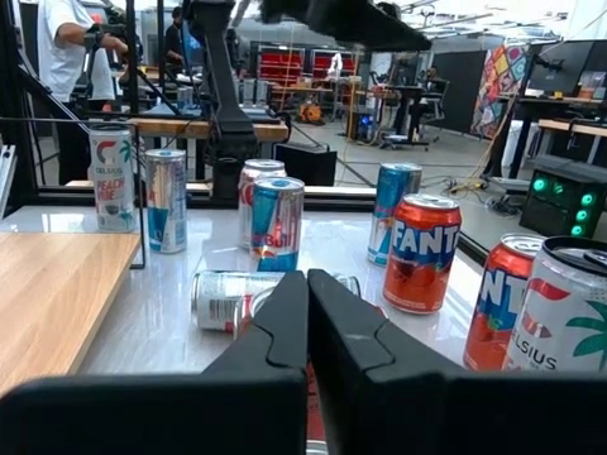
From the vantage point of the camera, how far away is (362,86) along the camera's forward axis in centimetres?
451.2

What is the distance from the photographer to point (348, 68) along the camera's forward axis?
447.5 cm

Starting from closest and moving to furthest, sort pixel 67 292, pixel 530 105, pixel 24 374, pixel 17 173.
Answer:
1. pixel 24 374
2. pixel 67 292
3. pixel 17 173
4. pixel 530 105

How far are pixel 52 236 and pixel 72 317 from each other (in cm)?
18.1

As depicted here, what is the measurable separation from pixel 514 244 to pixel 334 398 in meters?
0.306

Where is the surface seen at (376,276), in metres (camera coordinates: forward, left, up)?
(0.547, -0.092, -0.063)

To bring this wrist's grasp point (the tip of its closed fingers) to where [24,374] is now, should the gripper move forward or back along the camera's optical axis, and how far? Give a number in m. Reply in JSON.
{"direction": "forward", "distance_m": 0.127}

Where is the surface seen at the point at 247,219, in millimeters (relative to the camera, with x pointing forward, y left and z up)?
(557, 78, 11)

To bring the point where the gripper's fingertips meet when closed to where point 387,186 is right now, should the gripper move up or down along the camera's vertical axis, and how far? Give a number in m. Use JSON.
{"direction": "up", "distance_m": 0.071}

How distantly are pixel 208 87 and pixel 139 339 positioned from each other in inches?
19.64

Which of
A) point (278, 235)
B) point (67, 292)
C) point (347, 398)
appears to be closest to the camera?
point (347, 398)

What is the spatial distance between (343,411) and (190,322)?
0.349 metres

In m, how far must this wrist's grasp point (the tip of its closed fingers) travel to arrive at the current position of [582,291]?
0.174

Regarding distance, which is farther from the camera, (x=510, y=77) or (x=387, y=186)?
(x=510, y=77)

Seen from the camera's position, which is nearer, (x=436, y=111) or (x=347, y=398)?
(x=347, y=398)

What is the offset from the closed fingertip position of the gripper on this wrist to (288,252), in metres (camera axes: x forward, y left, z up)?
(0.332, 0.016, -0.008)

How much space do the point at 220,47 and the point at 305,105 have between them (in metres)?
3.815

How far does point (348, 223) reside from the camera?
0.757 meters

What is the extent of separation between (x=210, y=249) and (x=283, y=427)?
56.5cm

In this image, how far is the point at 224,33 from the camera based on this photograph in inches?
28.21

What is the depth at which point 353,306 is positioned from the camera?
8.4 cm

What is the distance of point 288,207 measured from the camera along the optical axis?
0.428m

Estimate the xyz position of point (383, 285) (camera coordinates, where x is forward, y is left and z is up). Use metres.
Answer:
(0.488, -0.091, -0.066)

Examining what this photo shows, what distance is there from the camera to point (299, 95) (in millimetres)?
4407

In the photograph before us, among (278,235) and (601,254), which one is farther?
(278,235)

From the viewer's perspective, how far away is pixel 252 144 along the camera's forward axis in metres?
0.723

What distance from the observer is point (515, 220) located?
3514 millimetres
